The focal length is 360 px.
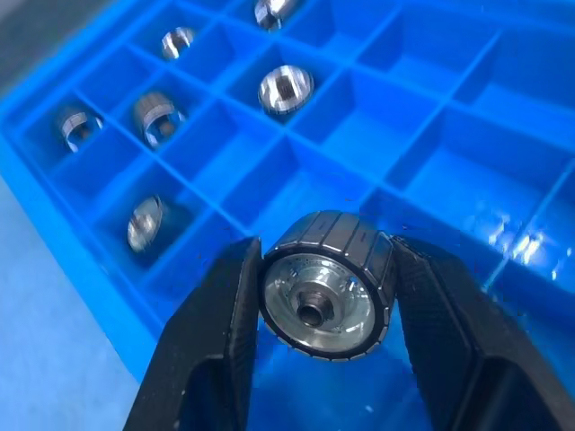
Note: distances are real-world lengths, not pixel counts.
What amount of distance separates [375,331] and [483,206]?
10.1 cm

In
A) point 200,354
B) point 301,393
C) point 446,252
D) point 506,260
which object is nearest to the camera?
point 200,354

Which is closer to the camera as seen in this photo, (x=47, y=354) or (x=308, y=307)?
(x=308, y=307)

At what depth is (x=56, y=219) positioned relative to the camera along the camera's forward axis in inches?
6.77

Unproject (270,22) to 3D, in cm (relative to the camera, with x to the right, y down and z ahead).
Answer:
(-1.1, -13.7, 24.3)

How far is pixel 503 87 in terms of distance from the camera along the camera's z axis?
0.186 metres

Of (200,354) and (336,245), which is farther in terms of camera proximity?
(336,245)

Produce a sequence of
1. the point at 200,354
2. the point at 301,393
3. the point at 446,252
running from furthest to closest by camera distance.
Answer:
the point at 301,393, the point at 446,252, the point at 200,354

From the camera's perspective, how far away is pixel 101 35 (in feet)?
0.796

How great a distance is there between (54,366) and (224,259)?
190 mm

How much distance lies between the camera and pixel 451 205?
164 mm

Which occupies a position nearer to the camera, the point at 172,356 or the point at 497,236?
the point at 172,356

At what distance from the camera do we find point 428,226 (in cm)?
14.8

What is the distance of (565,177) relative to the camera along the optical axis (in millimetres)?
128

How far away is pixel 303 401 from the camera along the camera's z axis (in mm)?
141

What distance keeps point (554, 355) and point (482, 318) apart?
89 millimetres

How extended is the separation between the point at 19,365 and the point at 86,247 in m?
0.127

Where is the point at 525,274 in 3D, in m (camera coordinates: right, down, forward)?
(0.084, 0.020, 0.123)

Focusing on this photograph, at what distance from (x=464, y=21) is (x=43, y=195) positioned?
236mm

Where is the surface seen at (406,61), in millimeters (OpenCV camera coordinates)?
(73, -97, 214)

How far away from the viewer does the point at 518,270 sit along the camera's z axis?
4.89 inches

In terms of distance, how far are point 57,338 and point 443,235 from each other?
23.0 cm

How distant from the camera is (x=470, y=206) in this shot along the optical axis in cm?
16.1
